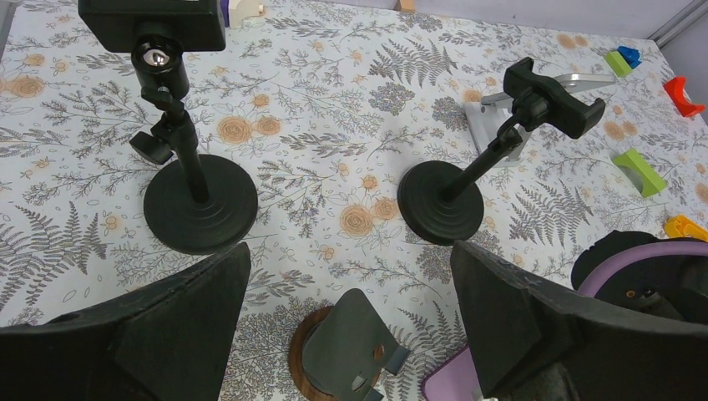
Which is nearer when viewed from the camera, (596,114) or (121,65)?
(596,114)

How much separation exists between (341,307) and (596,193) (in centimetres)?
47.3

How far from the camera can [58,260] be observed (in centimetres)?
33.1

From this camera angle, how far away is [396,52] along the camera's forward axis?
0.55 metres

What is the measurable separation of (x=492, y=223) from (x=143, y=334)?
0.45 metres

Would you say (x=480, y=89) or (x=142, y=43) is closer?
(x=142, y=43)

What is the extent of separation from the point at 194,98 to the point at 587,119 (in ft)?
1.35

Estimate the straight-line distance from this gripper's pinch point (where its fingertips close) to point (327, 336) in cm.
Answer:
12.7

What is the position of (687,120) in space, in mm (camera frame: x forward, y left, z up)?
(669, -624, 157)

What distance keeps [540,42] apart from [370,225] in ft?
1.70

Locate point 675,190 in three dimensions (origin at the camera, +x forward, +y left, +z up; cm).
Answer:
(58.1, -52.4, 2.2)

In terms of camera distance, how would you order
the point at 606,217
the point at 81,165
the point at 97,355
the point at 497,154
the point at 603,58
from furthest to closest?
the point at 603,58, the point at 606,217, the point at 81,165, the point at 497,154, the point at 97,355

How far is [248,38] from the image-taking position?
1.620 ft

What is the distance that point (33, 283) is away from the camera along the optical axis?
0.32 m

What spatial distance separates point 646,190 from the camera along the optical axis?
1.803 ft

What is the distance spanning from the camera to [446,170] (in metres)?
0.46

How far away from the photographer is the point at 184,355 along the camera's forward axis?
0.304 ft

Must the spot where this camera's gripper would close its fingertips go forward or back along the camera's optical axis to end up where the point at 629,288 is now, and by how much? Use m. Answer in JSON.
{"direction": "forward", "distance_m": 0.051}

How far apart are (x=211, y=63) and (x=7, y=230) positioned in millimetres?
280

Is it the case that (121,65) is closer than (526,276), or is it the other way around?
(526,276)

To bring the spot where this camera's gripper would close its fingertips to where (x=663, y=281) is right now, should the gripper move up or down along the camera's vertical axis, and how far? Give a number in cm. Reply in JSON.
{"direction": "down", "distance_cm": 2.3}

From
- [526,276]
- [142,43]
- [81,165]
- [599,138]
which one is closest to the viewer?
[526,276]

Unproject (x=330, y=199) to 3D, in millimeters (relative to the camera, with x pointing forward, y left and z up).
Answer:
(424, 30, 6)

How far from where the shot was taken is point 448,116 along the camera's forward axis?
52.4 centimetres

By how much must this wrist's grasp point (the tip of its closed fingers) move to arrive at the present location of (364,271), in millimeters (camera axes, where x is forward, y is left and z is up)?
(249, -12, -56)

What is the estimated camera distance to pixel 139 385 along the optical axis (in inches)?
2.89

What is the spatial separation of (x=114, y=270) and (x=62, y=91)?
8.73 inches
